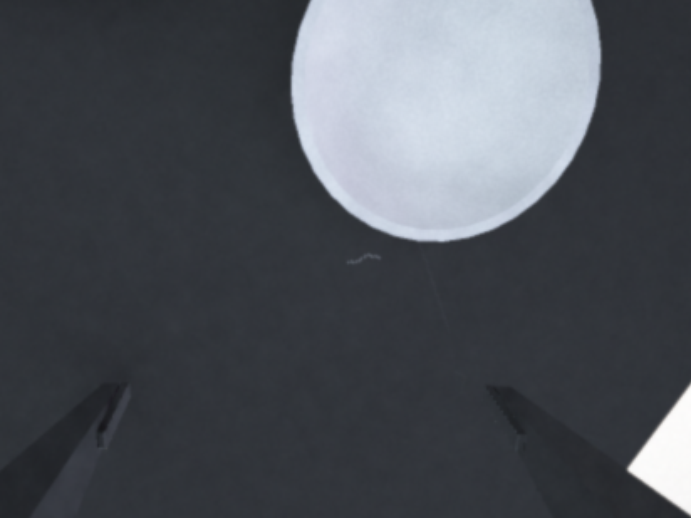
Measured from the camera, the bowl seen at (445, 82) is 6 inches away.
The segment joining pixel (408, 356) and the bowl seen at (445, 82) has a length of 3 inches.
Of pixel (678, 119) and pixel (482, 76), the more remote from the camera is pixel (678, 119).
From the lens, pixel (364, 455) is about 7 inches away.
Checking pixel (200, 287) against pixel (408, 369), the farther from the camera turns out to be pixel (408, 369).
